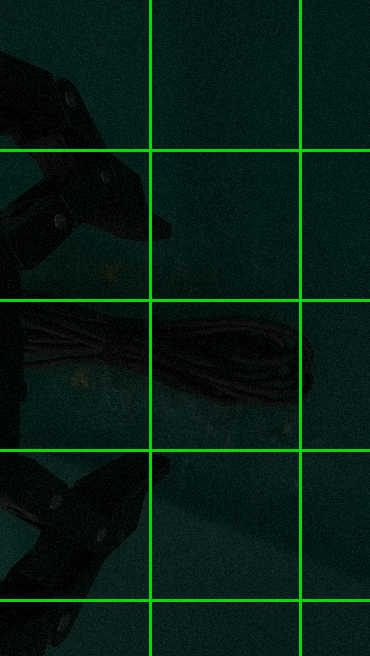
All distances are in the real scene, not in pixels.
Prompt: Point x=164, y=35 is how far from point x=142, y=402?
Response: ~8.2 in

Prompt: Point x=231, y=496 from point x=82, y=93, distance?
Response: ~9.6 in

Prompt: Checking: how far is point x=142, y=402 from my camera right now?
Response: ~7.3 in

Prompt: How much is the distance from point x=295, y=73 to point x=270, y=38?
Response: ~1.0 in

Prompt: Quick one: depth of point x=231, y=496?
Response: ~6.8 in

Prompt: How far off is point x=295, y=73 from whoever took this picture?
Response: ~6.9 in

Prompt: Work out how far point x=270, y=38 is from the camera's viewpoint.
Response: ~7.0 in

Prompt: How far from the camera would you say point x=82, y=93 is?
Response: ~7.9 in

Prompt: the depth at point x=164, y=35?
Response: ~7.5 in

